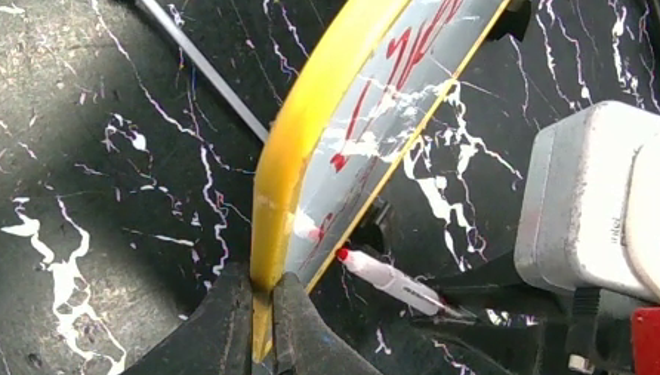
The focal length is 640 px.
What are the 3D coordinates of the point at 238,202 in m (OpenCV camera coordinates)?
(-0.042, 0.007, 0.287)

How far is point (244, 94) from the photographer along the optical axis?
28.8 centimetres

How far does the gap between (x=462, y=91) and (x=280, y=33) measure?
11.7cm

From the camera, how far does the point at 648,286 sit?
5.45 inches

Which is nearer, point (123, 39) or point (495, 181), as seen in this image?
point (123, 39)

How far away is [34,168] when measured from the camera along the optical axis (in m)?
0.238

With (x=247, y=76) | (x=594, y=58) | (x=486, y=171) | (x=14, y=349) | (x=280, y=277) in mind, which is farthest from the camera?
(x=594, y=58)

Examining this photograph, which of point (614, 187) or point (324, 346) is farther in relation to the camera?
point (614, 187)

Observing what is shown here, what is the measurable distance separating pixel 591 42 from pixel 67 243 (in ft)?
1.133

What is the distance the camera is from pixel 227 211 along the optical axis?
0.284 meters

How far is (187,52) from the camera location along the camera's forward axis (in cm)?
27.0

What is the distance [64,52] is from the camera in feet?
0.799

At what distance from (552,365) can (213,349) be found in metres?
0.130

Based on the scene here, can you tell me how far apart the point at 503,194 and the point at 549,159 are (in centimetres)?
23.3

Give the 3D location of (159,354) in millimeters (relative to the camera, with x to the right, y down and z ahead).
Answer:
(-24, 24, 88)

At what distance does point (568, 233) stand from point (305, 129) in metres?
0.081

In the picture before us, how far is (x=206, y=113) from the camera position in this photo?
27.8cm

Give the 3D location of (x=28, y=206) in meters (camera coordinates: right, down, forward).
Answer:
(-0.116, 0.007, 0.236)

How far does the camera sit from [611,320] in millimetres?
140

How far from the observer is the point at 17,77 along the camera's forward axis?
234 mm

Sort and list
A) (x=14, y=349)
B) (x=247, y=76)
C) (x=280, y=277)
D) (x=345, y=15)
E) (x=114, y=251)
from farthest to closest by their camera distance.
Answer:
(x=247, y=76) > (x=114, y=251) > (x=14, y=349) > (x=280, y=277) > (x=345, y=15)

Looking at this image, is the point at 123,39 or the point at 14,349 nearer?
the point at 14,349

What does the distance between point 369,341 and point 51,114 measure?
19.0 cm
